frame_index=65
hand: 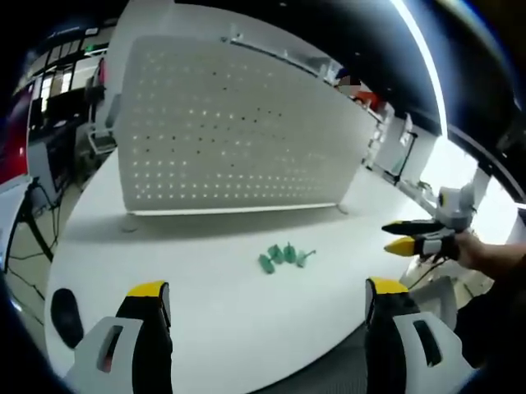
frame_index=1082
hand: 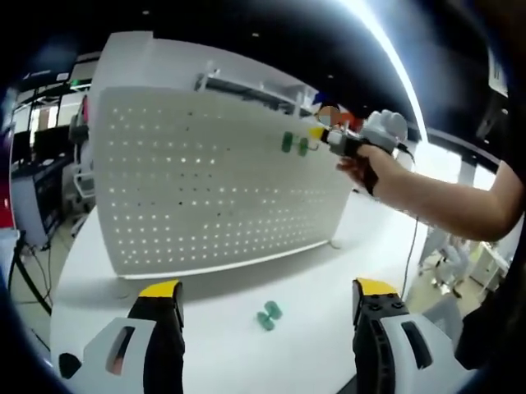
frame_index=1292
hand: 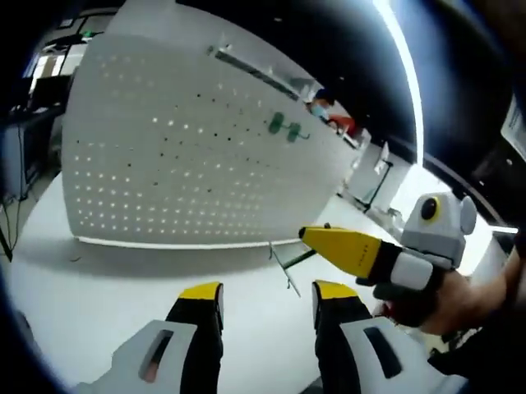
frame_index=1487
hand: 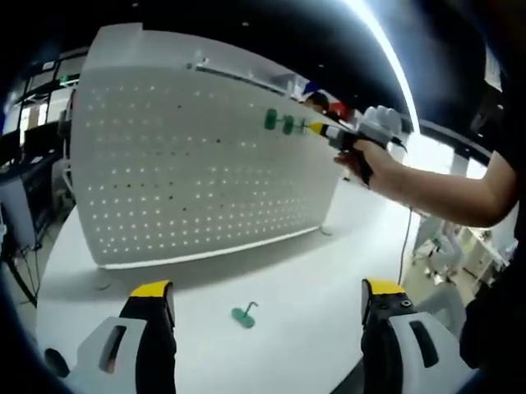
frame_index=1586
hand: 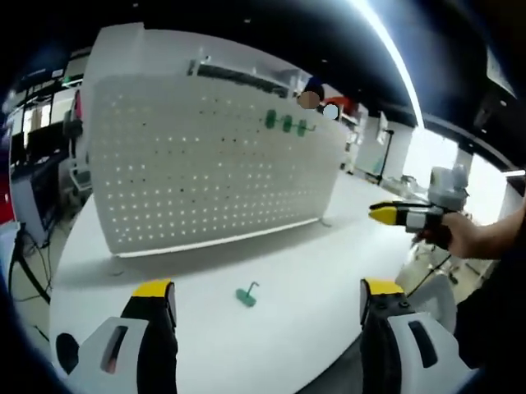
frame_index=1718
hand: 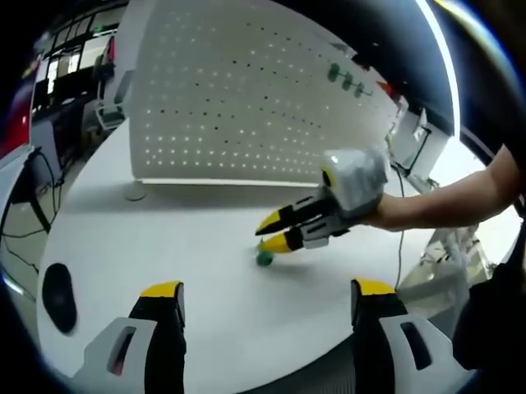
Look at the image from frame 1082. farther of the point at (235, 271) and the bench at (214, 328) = point at (235, 271)
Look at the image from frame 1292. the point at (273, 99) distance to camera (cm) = 27.4
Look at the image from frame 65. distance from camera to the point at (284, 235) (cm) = 42.4
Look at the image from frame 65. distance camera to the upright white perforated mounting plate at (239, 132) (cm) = 32.6
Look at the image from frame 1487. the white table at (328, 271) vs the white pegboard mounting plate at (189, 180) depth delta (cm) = 12.9
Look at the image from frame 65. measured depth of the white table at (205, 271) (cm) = 27.8
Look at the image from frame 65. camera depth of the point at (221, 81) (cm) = 25.1
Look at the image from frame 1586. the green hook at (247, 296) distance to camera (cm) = 30.1
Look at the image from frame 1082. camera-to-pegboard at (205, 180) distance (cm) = 29.6
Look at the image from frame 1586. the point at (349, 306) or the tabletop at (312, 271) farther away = tabletop at (312, 271)
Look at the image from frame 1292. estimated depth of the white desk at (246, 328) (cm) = 25.2
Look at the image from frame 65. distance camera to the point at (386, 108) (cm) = 331.2
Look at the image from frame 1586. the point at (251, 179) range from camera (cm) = 40.4
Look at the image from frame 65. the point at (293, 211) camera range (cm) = 52.9
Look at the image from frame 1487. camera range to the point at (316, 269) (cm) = 41.1
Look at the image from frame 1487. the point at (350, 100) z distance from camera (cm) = 356.2
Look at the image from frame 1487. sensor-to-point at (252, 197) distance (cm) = 38.2
